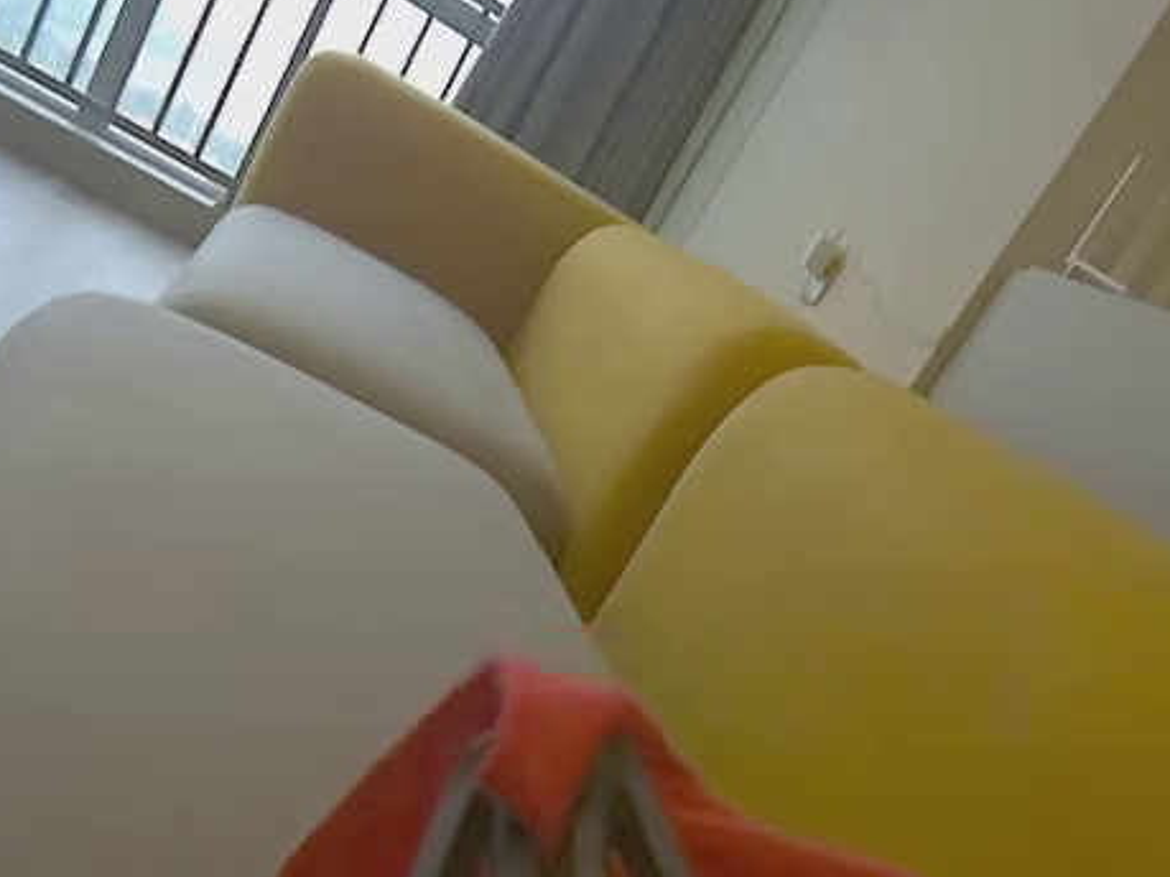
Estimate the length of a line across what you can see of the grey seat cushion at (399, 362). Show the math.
True span ~ 57.8 cm
Opposite edges: (207, 238), (551, 461)
Span in the image = sqrt((551 - 207)**2 + (461 - 238)**2) = 410 px
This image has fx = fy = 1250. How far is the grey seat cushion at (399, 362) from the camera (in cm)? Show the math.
Distance = focal length * true span / span in the image = 1250 * 57.8 / 410 = 176.2 cm
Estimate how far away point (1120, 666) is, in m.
0.75
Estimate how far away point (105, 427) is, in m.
0.89
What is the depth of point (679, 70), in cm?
294.5
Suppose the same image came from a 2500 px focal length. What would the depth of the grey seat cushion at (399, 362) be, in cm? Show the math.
Distance = focal length * true span / span in the image = 2500 * 57.8 / 410 = 352.4 cm
